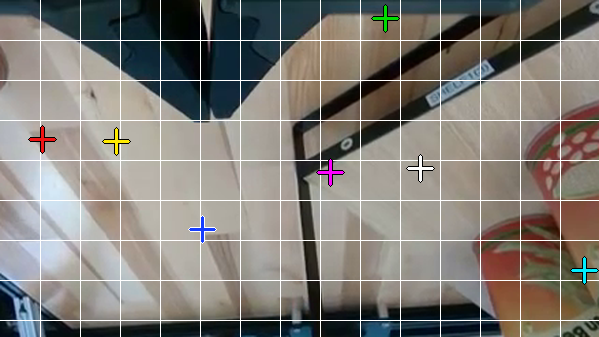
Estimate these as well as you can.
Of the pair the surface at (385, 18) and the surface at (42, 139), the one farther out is the surface at (42, 139).
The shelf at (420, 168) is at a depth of 10.7 in.
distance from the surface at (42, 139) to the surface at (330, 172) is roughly 7.8 in
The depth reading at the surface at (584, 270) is 8.8 in.
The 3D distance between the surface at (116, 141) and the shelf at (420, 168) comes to 8.0 in.
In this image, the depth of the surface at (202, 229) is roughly 15.6 in.
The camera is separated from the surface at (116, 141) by 11.8 in.
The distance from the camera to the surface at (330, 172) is 10.6 in.
